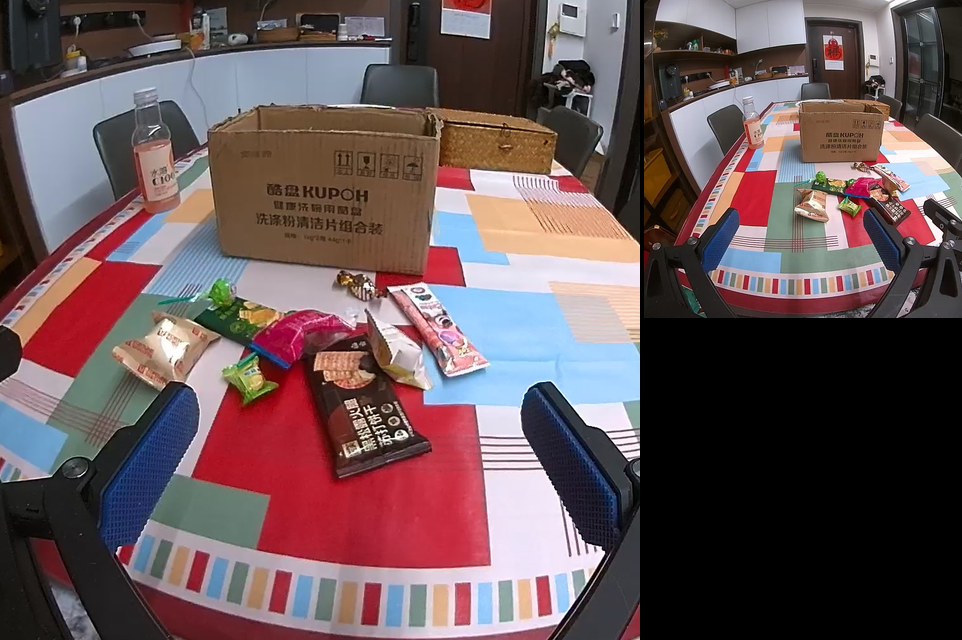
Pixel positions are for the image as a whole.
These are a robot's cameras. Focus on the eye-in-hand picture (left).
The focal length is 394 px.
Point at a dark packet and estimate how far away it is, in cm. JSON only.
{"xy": [365, 409], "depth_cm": 25.4}
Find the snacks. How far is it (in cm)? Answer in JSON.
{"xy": [291, 345], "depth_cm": 27.1}
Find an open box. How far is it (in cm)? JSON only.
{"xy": [324, 205], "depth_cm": 38.5}
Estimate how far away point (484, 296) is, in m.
0.392
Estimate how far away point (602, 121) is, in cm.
182.5
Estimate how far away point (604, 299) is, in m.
0.387
